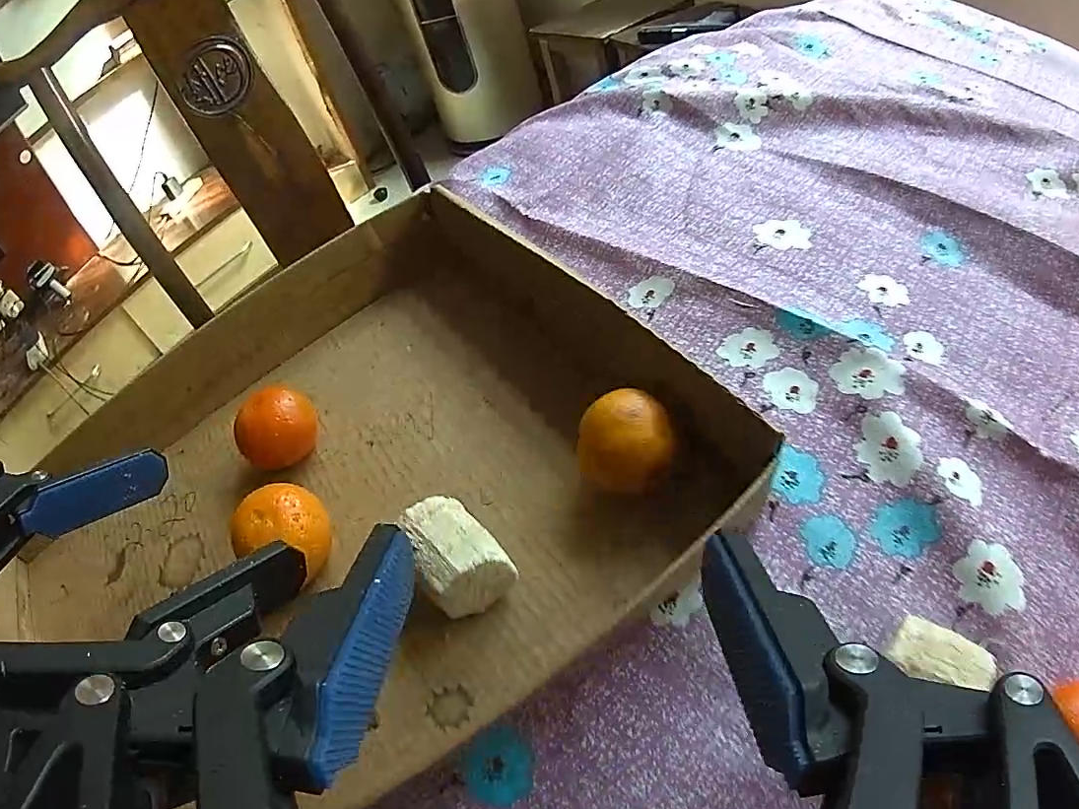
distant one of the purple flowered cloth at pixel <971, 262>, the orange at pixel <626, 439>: The purple flowered cloth.
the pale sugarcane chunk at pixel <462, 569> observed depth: 15.8 cm.
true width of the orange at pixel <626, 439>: 3.0 cm.
